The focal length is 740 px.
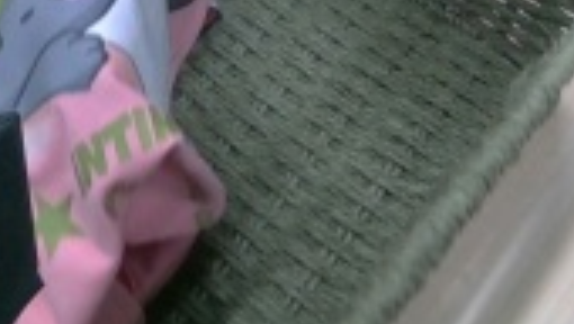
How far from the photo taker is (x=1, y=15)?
8.39 inches

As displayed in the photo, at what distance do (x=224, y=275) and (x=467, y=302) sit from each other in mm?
88

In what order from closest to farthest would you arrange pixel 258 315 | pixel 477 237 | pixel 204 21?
pixel 258 315 < pixel 477 237 < pixel 204 21

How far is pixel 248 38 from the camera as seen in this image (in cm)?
30.8

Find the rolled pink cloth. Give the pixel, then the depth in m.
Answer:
(86,109), 0.183 m

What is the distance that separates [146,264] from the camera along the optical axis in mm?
230

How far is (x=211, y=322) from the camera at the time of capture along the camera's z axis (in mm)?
258

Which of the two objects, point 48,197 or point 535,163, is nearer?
point 48,197

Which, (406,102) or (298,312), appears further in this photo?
(406,102)

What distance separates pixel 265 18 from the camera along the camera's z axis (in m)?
0.31

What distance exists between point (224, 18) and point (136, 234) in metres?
0.14

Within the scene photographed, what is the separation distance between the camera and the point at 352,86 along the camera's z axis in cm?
30.1

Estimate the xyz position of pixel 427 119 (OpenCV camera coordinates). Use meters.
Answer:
(0.056, -0.017, 0.296)

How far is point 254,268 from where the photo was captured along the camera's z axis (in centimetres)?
26.7

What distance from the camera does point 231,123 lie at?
0.29 metres

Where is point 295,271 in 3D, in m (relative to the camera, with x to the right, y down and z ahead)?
(0.003, 0.039, 0.267)

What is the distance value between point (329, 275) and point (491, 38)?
0.408 ft
